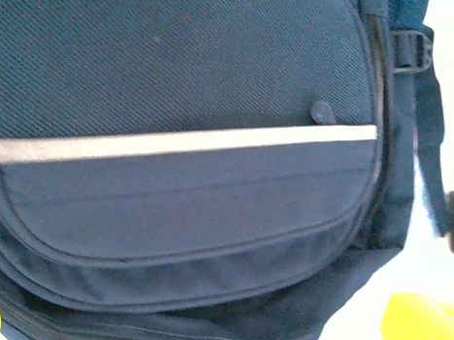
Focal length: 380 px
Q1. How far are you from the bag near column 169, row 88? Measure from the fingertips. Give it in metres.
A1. Distance is 0.127 m.

